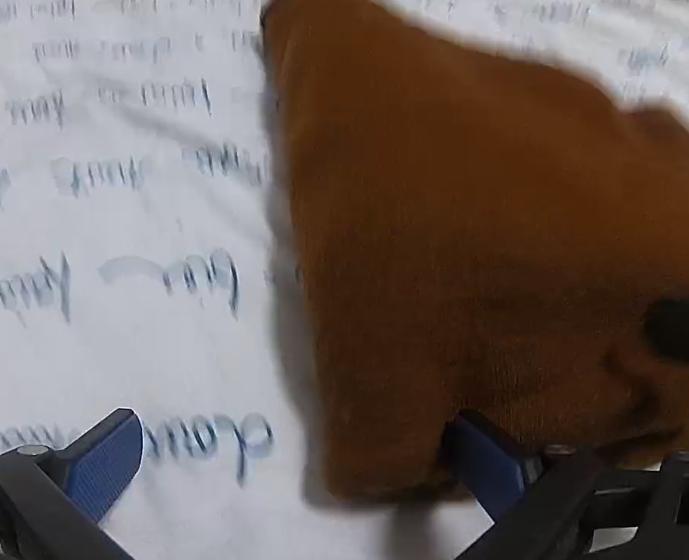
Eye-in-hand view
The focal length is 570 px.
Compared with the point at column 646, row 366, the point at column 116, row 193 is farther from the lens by 0.086 m.
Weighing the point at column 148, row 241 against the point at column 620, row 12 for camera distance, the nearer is the point at column 148, row 241.
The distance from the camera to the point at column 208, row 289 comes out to 0.201 m.
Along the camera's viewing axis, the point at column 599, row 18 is 0.435 m out.
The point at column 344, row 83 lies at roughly 0.207 m from the camera.
